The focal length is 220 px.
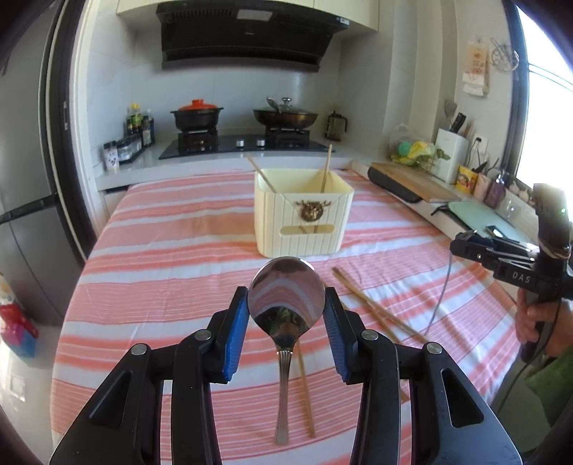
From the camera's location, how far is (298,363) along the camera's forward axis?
233 mm

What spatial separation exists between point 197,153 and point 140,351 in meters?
0.846

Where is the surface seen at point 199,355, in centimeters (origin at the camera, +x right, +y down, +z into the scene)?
(-2.9, 4.0, 6.3)

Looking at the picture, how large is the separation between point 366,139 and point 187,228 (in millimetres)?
1032

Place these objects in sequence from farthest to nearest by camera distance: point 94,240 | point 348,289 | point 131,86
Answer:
point 131,86, point 94,240, point 348,289

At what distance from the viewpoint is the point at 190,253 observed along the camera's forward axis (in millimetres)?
378

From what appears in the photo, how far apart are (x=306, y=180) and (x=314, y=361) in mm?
342

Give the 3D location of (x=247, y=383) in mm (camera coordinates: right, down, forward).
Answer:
(-41, 164, 206)

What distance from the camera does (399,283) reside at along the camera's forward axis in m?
0.356

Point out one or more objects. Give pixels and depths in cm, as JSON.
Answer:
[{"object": "cream ribbed utensil box", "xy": [303, 216], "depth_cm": 35.2}, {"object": "large steel spoon", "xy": [287, 293], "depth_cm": 11.1}, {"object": "black pot", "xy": [197, 116], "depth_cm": 78.8}, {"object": "pan", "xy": [285, 116], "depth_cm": 86.1}]

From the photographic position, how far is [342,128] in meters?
1.214

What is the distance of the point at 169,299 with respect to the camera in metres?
0.290

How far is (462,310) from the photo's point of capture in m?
0.297

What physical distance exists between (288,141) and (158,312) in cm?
91.9

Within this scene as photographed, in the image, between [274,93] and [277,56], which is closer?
[277,56]

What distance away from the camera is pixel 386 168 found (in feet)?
2.417

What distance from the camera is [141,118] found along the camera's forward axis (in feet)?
2.776

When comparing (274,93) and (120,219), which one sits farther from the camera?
(274,93)
